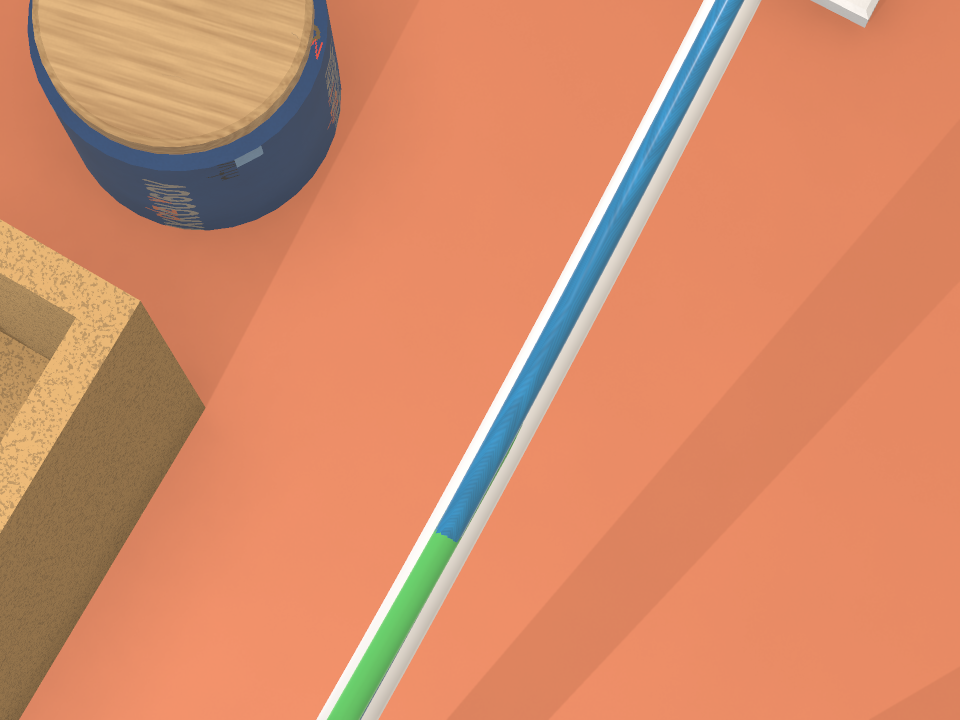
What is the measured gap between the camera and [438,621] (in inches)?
45.51

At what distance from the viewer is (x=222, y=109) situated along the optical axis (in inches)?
41.36

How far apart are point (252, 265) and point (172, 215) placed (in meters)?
0.038

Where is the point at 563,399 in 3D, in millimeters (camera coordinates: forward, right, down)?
(1165, 26, 12)

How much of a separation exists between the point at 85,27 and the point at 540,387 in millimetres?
213

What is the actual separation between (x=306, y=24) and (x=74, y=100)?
69 millimetres

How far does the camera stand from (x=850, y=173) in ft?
3.855

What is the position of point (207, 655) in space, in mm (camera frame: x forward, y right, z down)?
(1155, -85, 92)

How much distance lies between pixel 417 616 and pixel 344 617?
0.875 feet

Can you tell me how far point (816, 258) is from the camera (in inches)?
46.11

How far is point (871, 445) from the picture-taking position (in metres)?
1.163

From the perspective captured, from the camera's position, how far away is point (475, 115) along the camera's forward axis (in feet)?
3.864

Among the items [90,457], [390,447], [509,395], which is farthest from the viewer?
[390,447]

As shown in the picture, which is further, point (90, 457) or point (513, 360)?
point (513, 360)

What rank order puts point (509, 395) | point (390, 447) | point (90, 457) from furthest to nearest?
point (390, 447) → point (90, 457) → point (509, 395)

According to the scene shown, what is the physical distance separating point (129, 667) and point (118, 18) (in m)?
0.217

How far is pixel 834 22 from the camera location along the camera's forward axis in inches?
46.52

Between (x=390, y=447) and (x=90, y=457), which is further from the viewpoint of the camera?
(x=390, y=447)

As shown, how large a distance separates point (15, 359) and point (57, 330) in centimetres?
14.2

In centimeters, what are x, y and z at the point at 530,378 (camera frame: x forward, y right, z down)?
(91.3, 1.2, 0.5)

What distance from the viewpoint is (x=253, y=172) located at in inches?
43.24

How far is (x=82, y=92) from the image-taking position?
105.1 cm

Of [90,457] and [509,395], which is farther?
[90,457]
